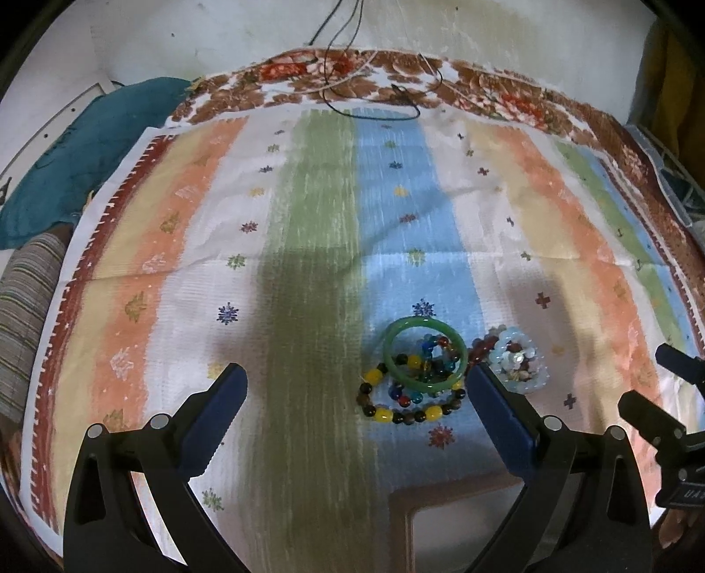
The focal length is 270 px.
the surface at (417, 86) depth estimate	53.0 centimeters
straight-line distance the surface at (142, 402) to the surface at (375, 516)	23.2 centimeters
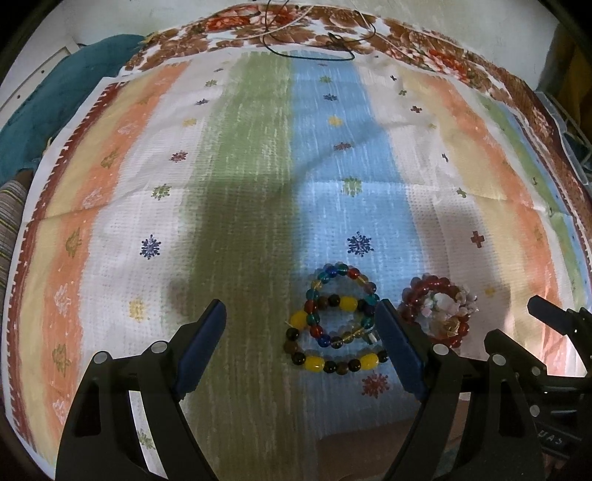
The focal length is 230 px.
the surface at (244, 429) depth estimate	11.9 centimeters
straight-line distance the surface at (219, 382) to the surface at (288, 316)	7.3 centimeters
